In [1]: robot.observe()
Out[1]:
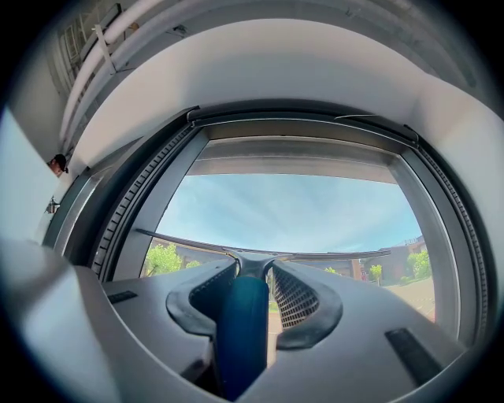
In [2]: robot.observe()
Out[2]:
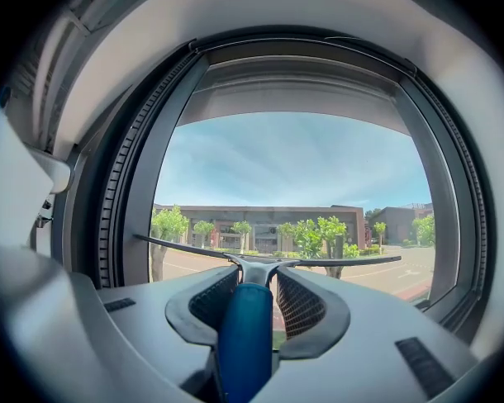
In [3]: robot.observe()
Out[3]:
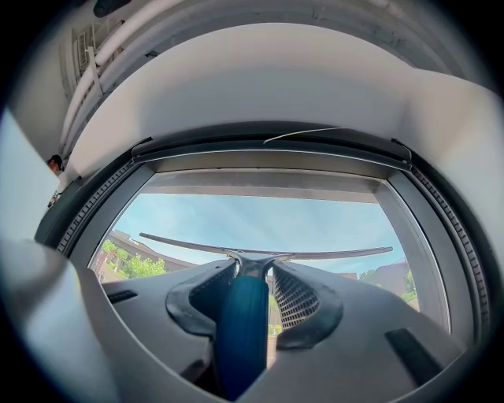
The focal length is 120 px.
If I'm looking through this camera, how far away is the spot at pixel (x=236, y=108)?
271 mm.
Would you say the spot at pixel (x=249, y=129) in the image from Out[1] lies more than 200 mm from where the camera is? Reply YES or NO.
YES.
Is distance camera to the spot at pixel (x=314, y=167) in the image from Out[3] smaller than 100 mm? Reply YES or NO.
NO.
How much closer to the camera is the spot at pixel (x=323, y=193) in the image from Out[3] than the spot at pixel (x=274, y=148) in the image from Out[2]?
68 mm.
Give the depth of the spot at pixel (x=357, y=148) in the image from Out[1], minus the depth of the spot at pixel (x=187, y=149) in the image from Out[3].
96 mm.
